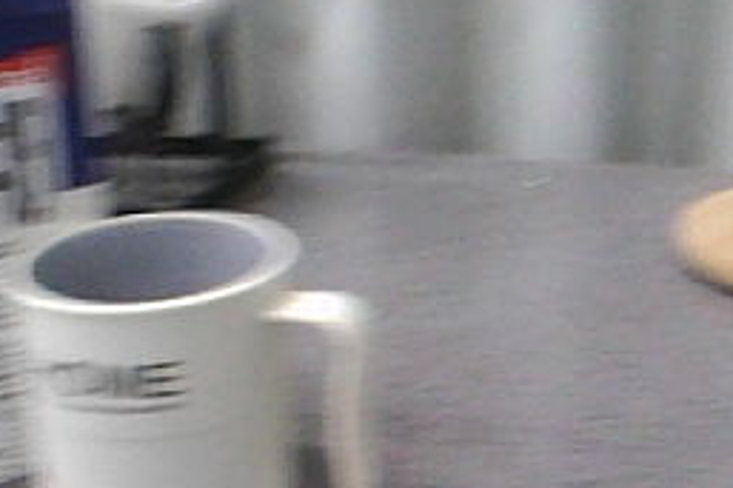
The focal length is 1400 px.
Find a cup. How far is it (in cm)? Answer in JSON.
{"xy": [152, 318], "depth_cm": 38.9}
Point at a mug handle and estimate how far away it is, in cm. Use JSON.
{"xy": [343, 318], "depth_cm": 41.0}
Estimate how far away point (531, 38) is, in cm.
81.1
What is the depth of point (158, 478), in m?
0.410
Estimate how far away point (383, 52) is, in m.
0.842
